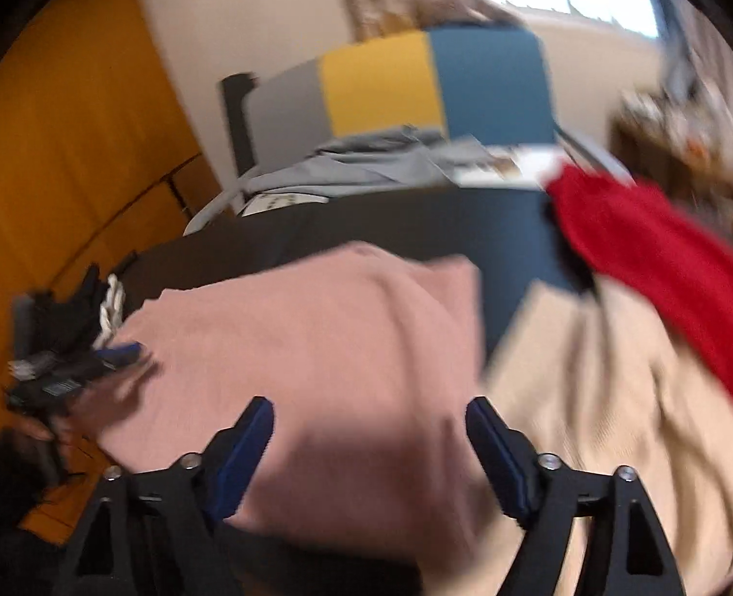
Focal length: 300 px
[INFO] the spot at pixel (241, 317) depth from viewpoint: 11.0 inches
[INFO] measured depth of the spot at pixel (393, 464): 6.3 inches
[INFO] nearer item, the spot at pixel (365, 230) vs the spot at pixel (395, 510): the spot at pixel (395, 510)
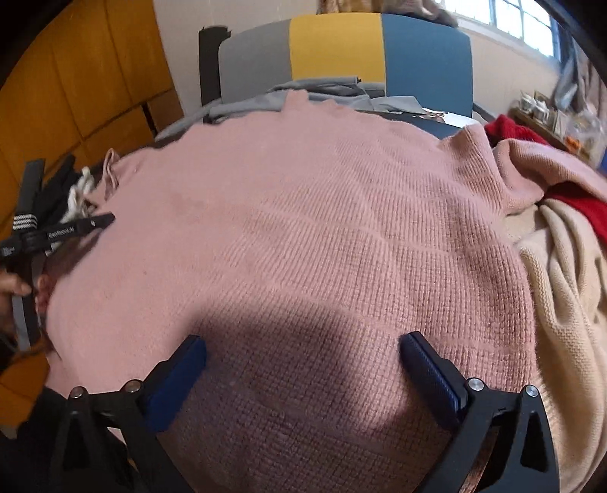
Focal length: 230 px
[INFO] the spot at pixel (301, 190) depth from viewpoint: 7.9 inches
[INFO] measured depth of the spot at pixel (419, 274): 5.3 inches
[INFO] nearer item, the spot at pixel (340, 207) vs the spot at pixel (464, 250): the spot at pixel (464, 250)
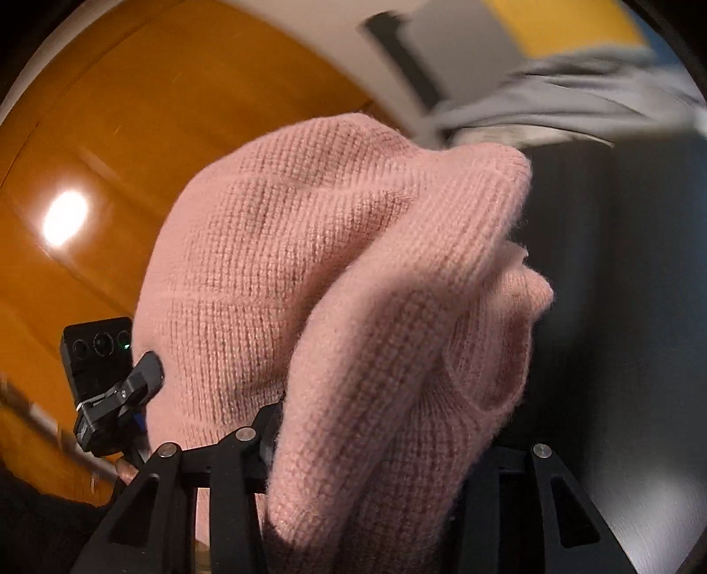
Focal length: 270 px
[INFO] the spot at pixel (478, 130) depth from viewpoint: 21.0 inches
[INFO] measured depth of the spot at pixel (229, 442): 2.8 inches
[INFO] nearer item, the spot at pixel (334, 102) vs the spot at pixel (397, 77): the spot at pixel (397, 77)
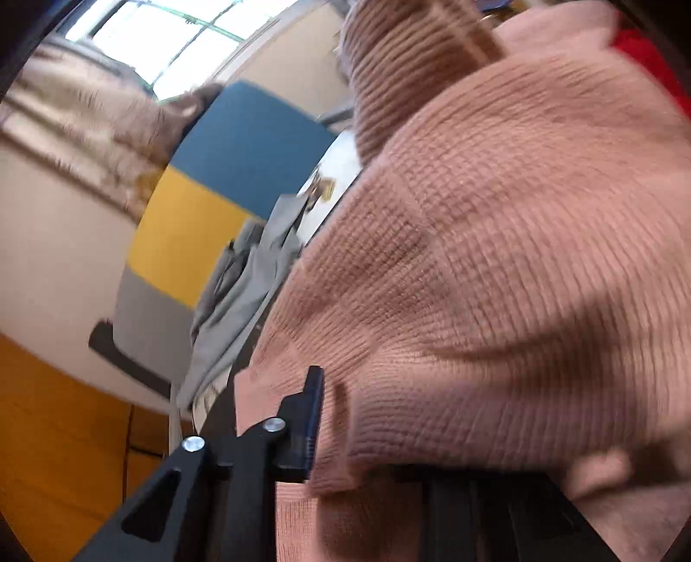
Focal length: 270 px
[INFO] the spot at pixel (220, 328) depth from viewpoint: 27.1 inches
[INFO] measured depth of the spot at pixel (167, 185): 26.2 inches
